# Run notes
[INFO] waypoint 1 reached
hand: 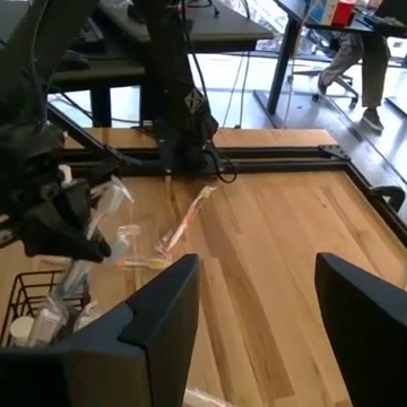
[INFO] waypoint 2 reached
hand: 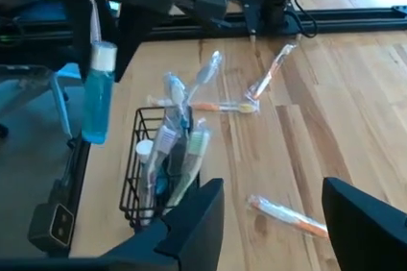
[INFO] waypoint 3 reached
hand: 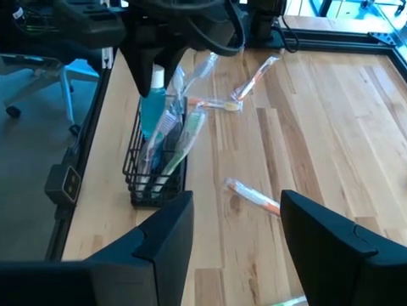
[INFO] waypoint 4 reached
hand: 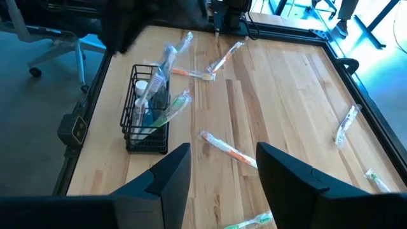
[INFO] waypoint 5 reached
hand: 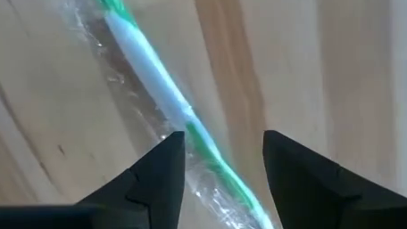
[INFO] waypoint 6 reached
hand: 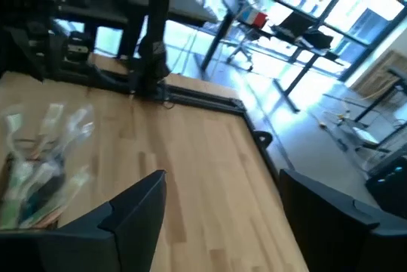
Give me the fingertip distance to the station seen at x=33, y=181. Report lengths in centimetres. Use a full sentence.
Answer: The station seen at x=33, y=181 is located 28.7 cm from the end effector's fingertips.
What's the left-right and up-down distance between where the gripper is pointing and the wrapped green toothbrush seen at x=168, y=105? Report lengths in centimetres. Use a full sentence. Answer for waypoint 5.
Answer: Lining up the fingers on the wrapped green toothbrush seen at x=168, y=105 means moving them 2.4 cm to the left and 0.6 cm up.
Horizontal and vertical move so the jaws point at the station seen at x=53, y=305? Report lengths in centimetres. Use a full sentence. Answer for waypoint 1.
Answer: Along its own axes, the gripper should go toward the station seen at x=53, y=305 by 15.6 cm to the left and 12.9 cm down.
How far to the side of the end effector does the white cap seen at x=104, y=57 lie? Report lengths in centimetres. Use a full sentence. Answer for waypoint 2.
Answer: The lateral shift required before the jaws line up with the white cap seen at x=104, y=57 is 13.2 cm to the left.
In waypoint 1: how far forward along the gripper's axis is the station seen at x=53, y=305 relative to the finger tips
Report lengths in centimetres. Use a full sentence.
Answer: The forward offset of the station seen at x=53, y=305 from the gripper's fingertips along the gripper's axis is 15.5 cm.
